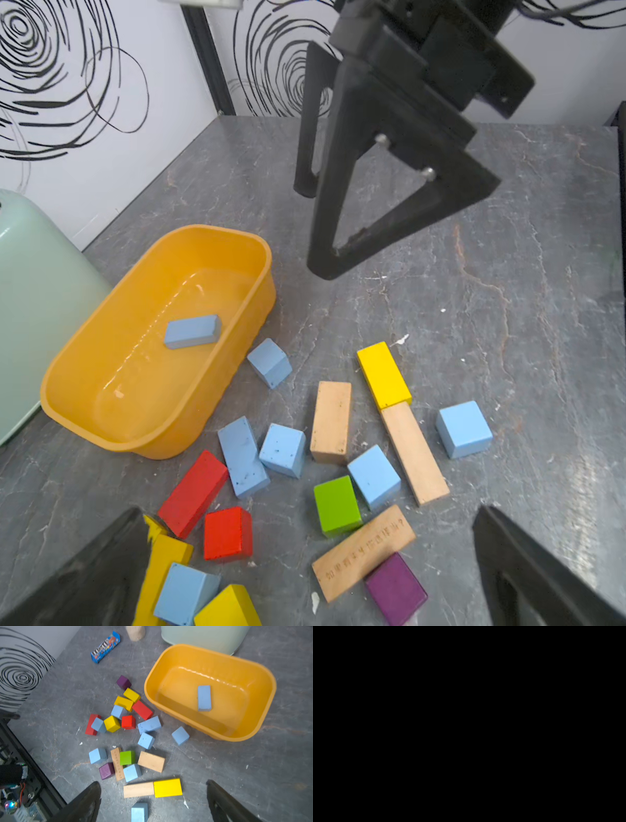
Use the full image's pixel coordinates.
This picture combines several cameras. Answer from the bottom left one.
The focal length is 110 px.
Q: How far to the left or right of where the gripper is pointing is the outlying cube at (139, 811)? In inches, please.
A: Left by 1.2 inches
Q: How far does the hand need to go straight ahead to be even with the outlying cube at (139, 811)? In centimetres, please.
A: 6.6 centimetres
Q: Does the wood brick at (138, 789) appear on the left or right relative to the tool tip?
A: Left
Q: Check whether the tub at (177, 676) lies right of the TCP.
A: Yes
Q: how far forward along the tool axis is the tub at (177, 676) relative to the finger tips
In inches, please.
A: 11.1 inches
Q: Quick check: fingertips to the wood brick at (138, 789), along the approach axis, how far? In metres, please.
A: 0.102 metres
